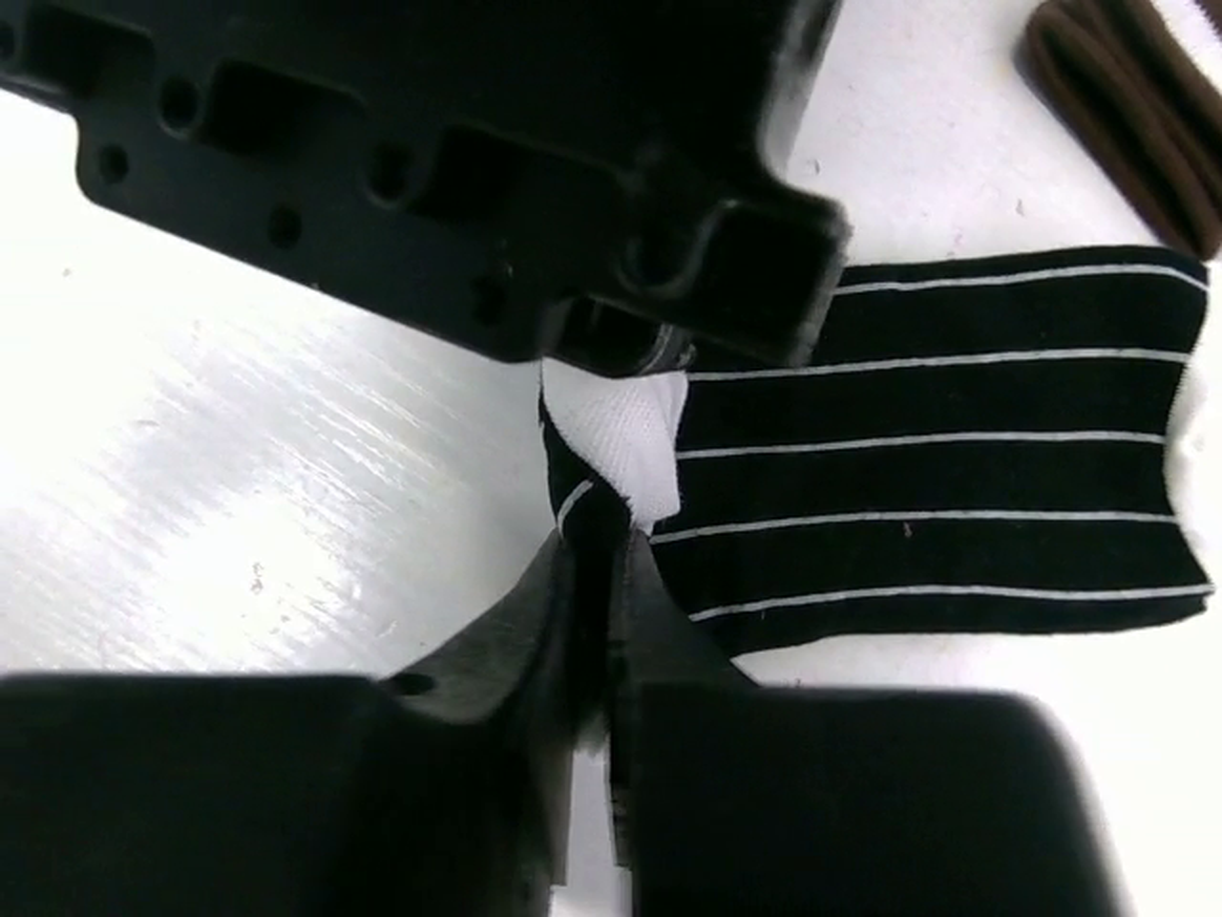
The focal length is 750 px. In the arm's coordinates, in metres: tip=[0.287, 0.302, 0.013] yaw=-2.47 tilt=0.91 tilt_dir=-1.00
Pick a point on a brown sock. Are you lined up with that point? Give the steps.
Brown sock: at (1104, 58)
Spot straight below the gripper: (597, 545)
Error right in the picture ≈ 0.107 m
Error up in the picture ≈ 0.104 m
Picture right, in the arm's axes = (cos(yaw), sin(yaw)) = (cos(-2.47), sin(-2.47)) = (-0.783, -0.622)
Picture up, in the arm's axes = (-sin(yaw), cos(yaw)) = (0.622, -0.783)
Move = error right × picture right + error up × picture up = 0.107 × (-0.783, -0.622) + 0.104 × (0.622, -0.783) = (-0.019, -0.148) m
New position = tip + move = (0.287, 0.302) + (-0.019, -0.148) = (0.268, 0.154) m
Distance to move = √((-0.019)² + (-0.148)²) = 0.149 m
Lined up (within 0.02 m)? 0.149 ≥ 0.02, so no
